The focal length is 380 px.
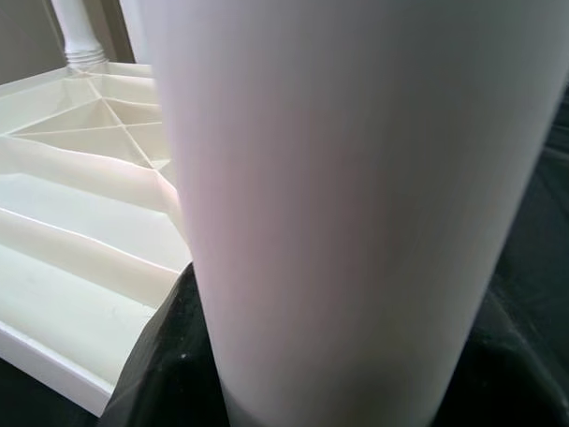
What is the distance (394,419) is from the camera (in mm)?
58

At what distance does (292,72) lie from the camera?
0.144 ft

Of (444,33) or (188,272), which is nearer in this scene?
(444,33)

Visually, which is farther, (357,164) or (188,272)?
(188,272)

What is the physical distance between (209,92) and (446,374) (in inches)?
2.11

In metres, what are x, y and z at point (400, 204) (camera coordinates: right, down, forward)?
(0.015, -0.001, 0.051)

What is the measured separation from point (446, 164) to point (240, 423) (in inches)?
1.99

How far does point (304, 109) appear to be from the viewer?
46mm

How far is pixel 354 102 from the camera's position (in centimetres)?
4.5

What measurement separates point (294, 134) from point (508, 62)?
0.085 ft

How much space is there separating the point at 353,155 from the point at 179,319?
0.038 meters

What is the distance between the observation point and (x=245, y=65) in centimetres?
4.5

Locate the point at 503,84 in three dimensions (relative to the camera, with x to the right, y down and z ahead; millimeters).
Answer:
(26, -15, 45)

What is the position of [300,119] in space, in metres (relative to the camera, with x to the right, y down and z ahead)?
(0.002, -0.011, 0.046)

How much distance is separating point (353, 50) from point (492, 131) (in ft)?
0.069

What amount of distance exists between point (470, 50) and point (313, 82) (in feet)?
0.058

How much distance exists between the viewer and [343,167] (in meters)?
0.049

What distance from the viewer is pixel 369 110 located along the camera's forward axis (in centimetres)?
4.5

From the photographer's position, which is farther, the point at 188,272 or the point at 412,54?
the point at 188,272

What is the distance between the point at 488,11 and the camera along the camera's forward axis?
0.132ft

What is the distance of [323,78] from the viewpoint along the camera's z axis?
4.4 cm
